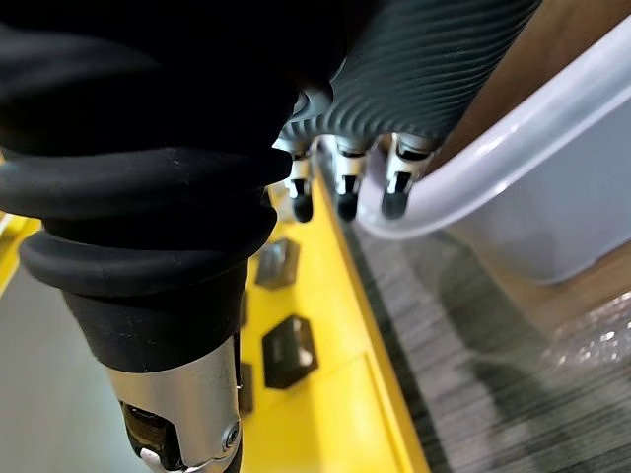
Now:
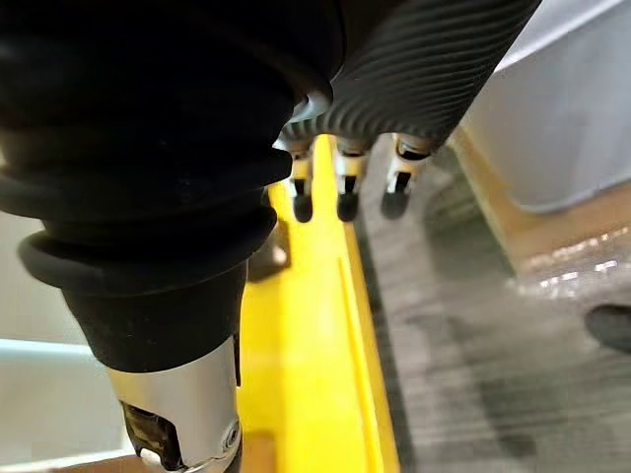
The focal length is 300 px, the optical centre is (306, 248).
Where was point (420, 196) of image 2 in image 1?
[432, 272]
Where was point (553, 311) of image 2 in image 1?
[601, 378]
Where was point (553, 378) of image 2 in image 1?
[622, 455]
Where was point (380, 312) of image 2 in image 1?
[419, 401]
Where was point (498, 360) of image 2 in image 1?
[559, 443]
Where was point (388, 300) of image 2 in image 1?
[425, 385]
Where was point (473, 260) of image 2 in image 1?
[502, 331]
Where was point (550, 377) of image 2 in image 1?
[618, 454]
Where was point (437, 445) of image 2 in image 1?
out of view
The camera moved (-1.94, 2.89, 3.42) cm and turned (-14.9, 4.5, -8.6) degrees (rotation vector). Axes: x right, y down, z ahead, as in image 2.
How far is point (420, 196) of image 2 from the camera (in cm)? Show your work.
In image 1: (432, 272)
Lens distortion: small
With the camera's turn undone = (432, 272) rotated by (14.9, -4.5, 8.6) degrees = (407, 211)
Parallax in y = 211 - 196 = 15 px
Pixels from centre = 211 - 248 = -37 px
Depth = (focal length * move down - pixels from centre * move ahead) / parallax = (300 * 2.89 - (-37) * 3.42) / 15 = (867 - (-126.54)) / 15 = 993.54 / 15 = 66.2 cm
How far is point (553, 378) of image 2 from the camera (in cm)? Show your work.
In image 1: (622, 455)
Lens distortion: too large to triangulate
Estimated depth ~ 46.0 cm
